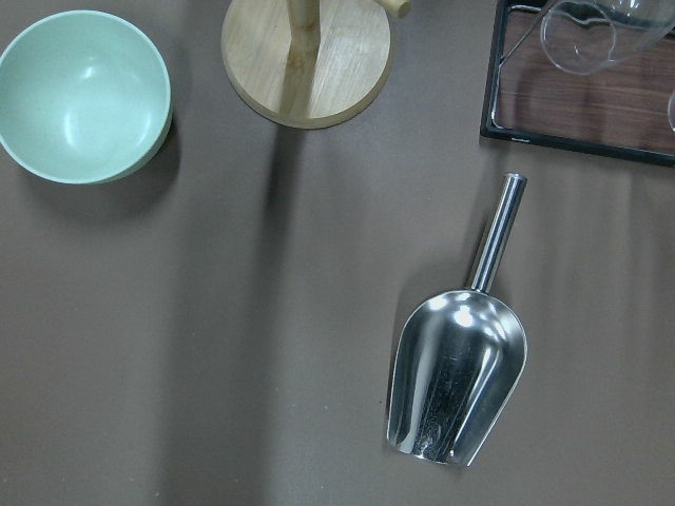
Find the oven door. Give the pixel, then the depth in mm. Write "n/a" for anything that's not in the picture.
n/a
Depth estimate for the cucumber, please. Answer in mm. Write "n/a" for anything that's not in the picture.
n/a
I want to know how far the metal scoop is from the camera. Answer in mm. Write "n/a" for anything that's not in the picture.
Around 383 millimeters.
